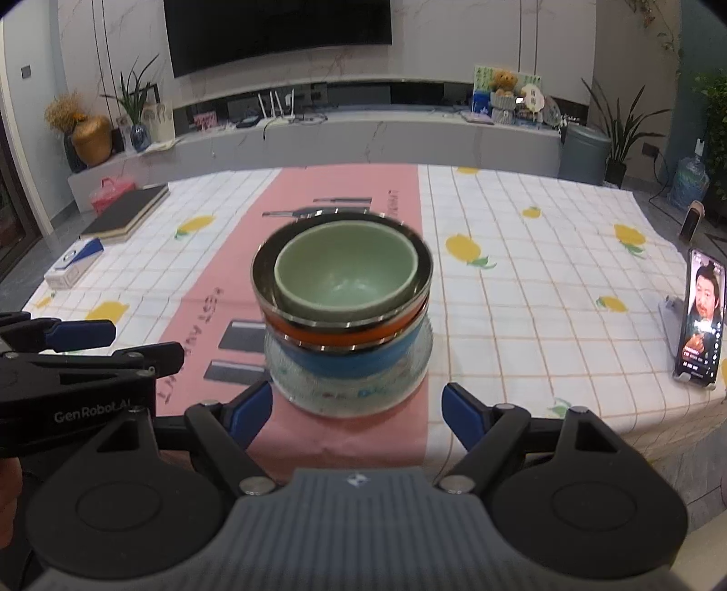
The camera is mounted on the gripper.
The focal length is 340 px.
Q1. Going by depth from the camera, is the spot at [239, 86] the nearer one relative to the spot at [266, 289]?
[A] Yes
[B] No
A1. B

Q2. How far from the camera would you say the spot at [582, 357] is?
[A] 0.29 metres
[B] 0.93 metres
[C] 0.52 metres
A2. A

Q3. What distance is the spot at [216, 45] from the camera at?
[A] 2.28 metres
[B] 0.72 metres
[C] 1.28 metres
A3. C

